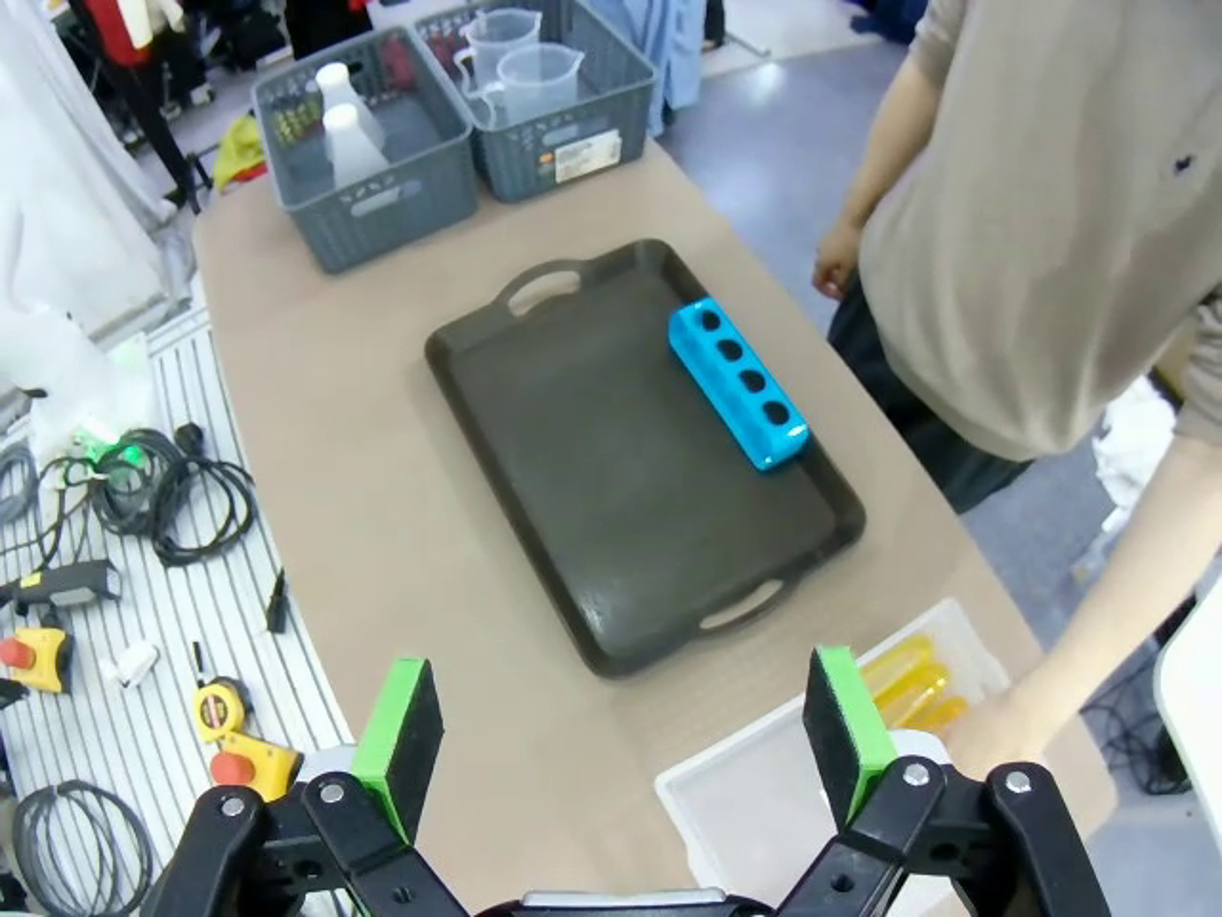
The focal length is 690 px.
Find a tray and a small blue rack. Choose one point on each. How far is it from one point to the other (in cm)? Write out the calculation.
Tray: pixel (652, 530), depth ≈ 62.5 cm
Small blue rack: pixel (718, 358), depth ≈ 62.9 cm
Difference in the image plane ≈ 16.9 cm
Depth difference = 62.9 - 62.5 = 0.4 cm
Straight-line distance = √(difference in the image plane² + depth difference²) = √(16.9² + 0.4²) = 16.9 cm
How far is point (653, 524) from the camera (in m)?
0.627
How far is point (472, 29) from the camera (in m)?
0.773
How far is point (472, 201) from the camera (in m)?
0.759
